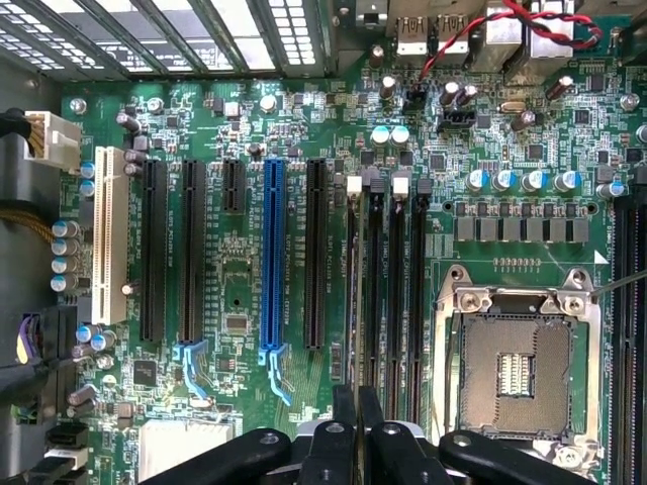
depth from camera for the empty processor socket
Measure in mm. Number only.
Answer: 188
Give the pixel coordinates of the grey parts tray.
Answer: Can't see any grey parts tray
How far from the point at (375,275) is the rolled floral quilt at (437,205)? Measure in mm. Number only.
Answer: Not in frame
